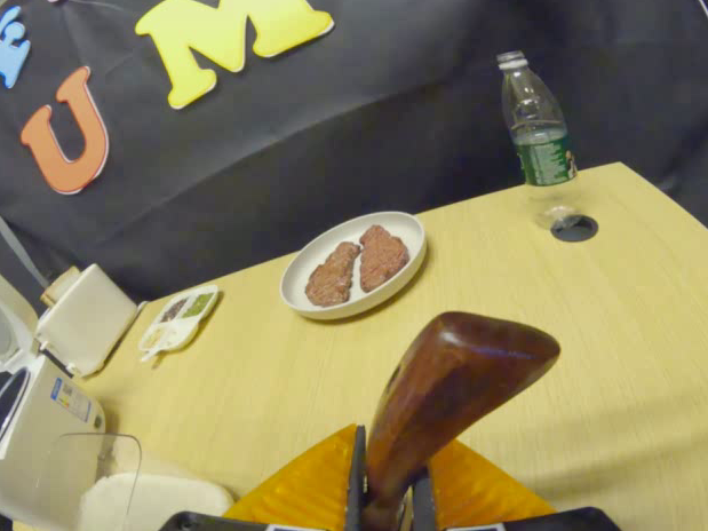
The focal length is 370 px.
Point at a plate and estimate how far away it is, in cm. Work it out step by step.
Location: (392, 221)
Endpoints: (284, 301), (423, 232)
Size in the image = sqrt((423 - 284)**2 + (301 - 232)**2) = 155 px
Actual size ~ 19.8 cm
Distance from the camera = focal length * actual size / size in the image = 370 * 19.8 / 155 = 47.3 cm
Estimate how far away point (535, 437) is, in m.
0.203
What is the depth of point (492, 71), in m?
0.463
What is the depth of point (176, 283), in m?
0.748
